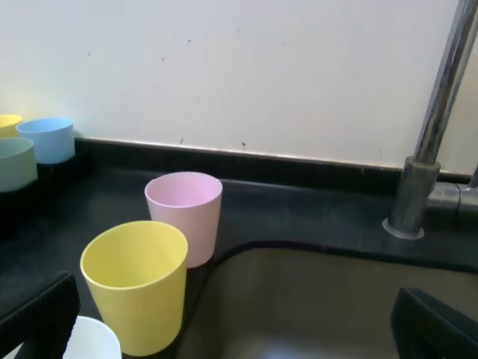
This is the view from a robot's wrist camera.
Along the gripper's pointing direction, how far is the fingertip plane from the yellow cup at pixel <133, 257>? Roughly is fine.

14 centimeters.

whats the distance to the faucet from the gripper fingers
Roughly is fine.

35 centimeters.

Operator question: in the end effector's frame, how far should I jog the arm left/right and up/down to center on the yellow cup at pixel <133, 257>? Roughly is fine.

9 centimeters to the left; 11 centimeters down.

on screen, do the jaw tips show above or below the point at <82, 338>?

Above.

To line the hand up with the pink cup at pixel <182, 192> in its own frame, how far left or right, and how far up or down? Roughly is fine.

6 centimeters to the left; 11 centimeters down.

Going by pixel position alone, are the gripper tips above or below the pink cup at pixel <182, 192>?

Below.

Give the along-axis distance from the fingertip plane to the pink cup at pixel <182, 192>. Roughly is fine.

24 centimeters.

